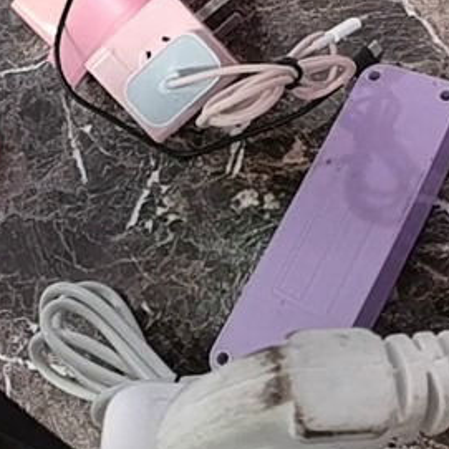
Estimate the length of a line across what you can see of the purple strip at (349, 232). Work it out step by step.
Physical size: about 5.4 cm
Edge pixels: (292, 202), (404, 262)
Size in pixels = sqrt((404 - 292)^2 + (262 - 202)^2) = 127 px
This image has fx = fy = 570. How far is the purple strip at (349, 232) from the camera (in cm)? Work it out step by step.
Distance = focal length * physical size / size in pixels = 570 * 5.4 / 127 = 24.2 cm
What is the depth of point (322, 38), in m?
0.226
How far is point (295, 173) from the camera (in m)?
0.293
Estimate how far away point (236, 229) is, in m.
0.301
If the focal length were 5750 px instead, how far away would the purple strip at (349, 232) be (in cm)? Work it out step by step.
Distance = focal length * physical size / size in pixels = 5750 * 5.4 / 127 = 244.5 cm
